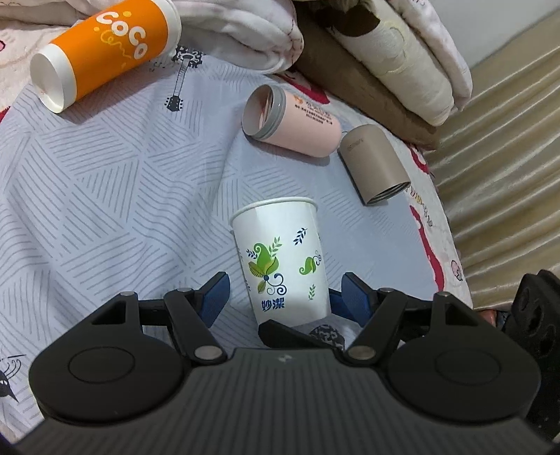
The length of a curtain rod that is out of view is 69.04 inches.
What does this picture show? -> A black gripper is at a white cup with a green leaf design, with orange, pink and greyish-tan cups lying nearby on a patterned cloth.
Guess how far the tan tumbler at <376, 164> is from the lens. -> 33.4 cm
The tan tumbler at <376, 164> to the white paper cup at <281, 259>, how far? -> 23.8 cm
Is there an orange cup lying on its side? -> Yes, there is.
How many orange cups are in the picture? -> One.
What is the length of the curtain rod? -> The curtain rod is 69.04 inches long.
